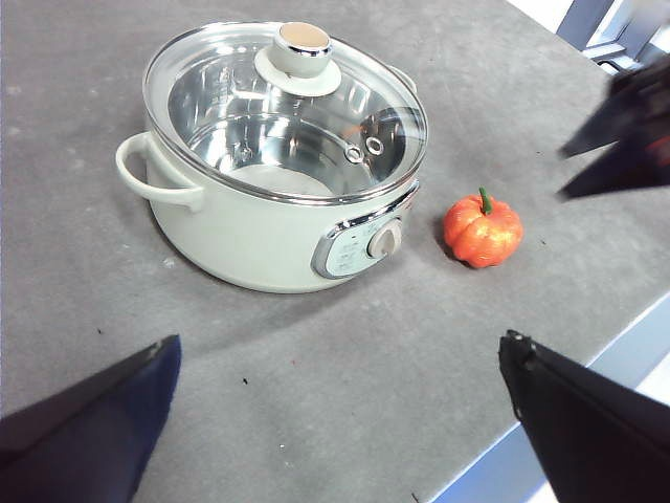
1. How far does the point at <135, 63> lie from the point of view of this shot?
62.7 centimeters
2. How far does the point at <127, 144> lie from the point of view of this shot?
36.0 centimeters
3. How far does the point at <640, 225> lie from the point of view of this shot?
63.4 centimeters
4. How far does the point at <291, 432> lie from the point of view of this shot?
37.7 centimeters
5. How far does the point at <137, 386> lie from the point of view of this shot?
10.5 centimeters
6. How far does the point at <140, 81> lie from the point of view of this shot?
60.6 centimeters
